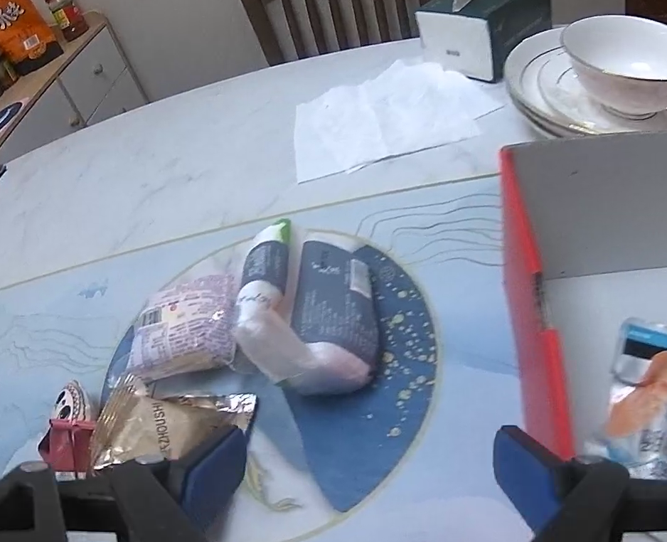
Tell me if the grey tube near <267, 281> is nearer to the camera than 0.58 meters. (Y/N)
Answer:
Y
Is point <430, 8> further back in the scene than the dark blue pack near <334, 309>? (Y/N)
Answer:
Y
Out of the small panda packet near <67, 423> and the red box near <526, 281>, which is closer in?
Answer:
The red box
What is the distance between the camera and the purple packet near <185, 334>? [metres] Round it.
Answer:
0.32 meters
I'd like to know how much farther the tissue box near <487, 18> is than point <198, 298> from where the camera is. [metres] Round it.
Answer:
0.11 meters
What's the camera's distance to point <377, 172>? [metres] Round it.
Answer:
0.45 meters
